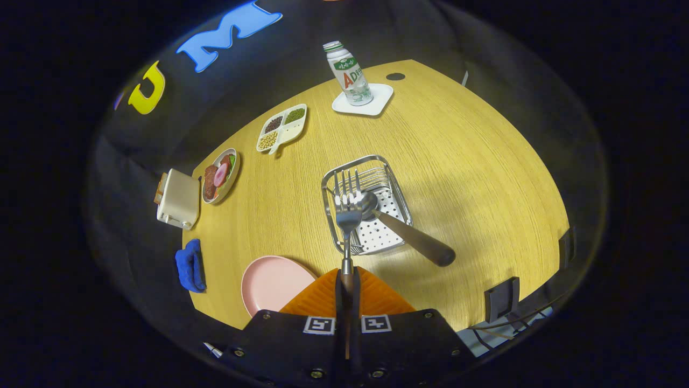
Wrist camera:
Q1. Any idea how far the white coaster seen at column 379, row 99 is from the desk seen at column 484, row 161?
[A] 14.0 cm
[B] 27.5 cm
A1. B

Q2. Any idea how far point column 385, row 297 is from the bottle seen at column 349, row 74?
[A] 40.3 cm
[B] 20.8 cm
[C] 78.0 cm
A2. A

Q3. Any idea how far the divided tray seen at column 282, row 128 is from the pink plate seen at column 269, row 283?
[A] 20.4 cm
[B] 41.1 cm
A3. B

